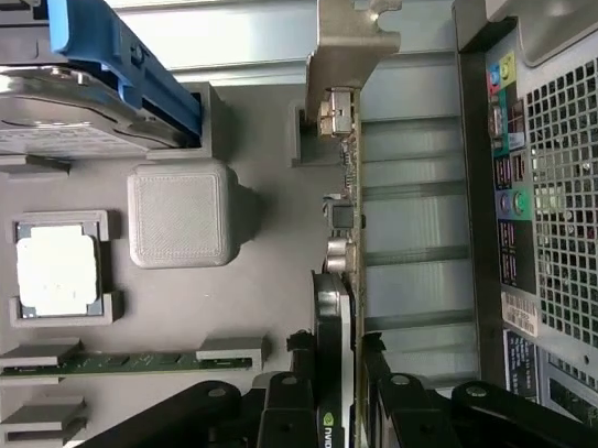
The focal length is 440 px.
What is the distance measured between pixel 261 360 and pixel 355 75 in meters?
0.16

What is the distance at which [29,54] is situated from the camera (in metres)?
0.11

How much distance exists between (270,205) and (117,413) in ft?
0.51

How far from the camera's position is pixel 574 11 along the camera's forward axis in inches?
6.56

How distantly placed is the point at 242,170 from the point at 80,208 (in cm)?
9.8

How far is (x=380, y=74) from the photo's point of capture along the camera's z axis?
259 mm

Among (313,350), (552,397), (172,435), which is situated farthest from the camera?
(552,397)

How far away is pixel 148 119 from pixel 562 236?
0.578 ft

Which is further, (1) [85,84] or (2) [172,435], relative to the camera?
(1) [85,84]

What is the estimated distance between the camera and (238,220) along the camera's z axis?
0.13 metres

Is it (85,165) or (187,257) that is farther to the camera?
(85,165)

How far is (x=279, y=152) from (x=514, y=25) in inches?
5.46

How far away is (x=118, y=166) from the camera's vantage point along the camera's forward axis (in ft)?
0.84

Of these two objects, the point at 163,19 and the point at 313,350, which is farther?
the point at 163,19

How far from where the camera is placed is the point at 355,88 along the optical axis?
0.493 feet

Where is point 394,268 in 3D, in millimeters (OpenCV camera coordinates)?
(58, 27, 262)

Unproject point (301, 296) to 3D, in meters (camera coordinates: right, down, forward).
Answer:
(0.001, 0.043, 0.260)

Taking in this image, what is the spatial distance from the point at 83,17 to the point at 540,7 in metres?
0.19

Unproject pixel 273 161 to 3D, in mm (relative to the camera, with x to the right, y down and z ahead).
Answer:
(-15, -37, 256)

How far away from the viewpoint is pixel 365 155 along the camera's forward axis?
10.26 inches

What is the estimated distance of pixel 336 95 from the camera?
150 mm

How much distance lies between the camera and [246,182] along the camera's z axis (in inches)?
10.12

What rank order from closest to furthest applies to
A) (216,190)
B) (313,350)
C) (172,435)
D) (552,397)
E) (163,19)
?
(172,435) → (216,190) → (313,350) → (552,397) → (163,19)
